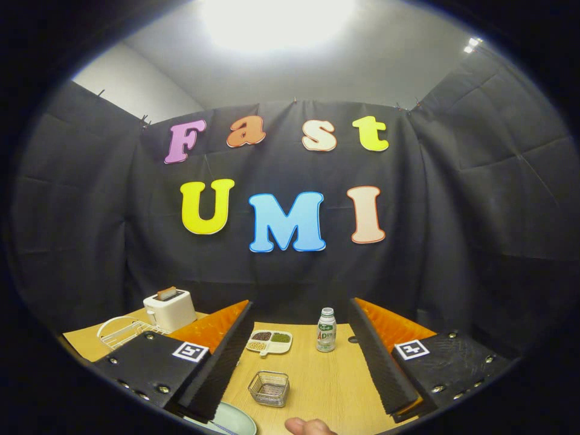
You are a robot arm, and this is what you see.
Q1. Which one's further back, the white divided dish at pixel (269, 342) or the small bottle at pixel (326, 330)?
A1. When the white divided dish at pixel (269, 342) and the small bottle at pixel (326, 330) are compared by camera distance, the farther is the white divided dish.

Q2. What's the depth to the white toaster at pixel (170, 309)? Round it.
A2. In camera coordinates, the white toaster at pixel (170, 309) has a depth of 56 cm.

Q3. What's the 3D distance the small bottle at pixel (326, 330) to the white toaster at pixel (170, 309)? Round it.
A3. In the real scene, the small bottle at pixel (326, 330) and the white toaster at pixel (170, 309) are separated by 56 cm, point to point.

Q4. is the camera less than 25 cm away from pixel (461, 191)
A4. No.

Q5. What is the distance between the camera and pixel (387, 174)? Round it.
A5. Pixel (387, 174) appears at a camera distance of 88 cm.

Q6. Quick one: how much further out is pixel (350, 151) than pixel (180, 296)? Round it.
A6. The depth of pixel (350, 151) exceeds that of pixel (180, 296) by 27 cm.

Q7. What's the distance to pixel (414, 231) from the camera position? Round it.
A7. In camera coordinates, pixel (414, 231) has a depth of 81 cm.

